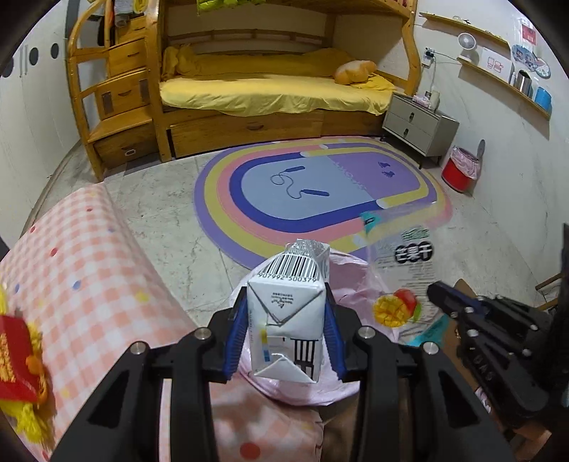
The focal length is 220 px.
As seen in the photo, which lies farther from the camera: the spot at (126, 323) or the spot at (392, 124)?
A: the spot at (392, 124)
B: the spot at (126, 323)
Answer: A: the spot at (392, 124)
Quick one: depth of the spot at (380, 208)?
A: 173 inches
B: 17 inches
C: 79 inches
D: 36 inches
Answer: D: 36 inches
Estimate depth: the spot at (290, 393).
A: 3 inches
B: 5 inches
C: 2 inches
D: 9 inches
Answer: D: 9 inches
